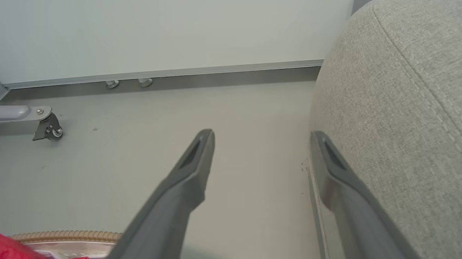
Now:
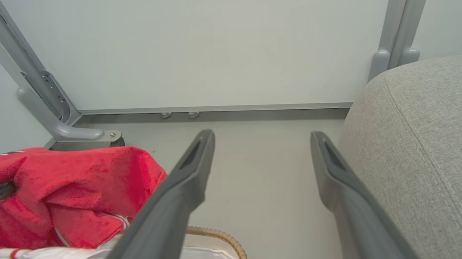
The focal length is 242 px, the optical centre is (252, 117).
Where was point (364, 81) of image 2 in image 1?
[343, 30]
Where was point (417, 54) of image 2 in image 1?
out of view
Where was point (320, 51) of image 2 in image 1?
out of view
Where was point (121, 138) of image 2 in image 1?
[51, 115]
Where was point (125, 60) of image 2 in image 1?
[41, 15]
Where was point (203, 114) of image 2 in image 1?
[156, 81]
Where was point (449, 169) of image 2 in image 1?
out of view
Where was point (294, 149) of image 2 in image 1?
[263, 117]
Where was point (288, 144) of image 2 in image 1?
[256, 111]
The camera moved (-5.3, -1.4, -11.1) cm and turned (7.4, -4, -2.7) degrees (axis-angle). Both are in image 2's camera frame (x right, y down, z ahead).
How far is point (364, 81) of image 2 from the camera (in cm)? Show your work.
Match in image 1: (343, 30)
Lens distortion: small
Without the rotation = (343, 30) rotated by (-7.4, 4, 2.7) degrees = (362, 67)
Disparity in y = 67 - 81 = -14 px
Pixels from centre = 67 - 117 = -50 px
Depth = (focal length × move down - pixels from centre × move ahead) / disparity = (242 × (-1.4) - (-50) × (-11.1)) / (-14) = (-338.8 - 555) / (-14) = -893.8 / (-14) = 63.8 cm
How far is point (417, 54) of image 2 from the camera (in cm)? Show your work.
Match in image 1: out of view, so can't triangulate
Depth by eye ≈ 55.9 cm
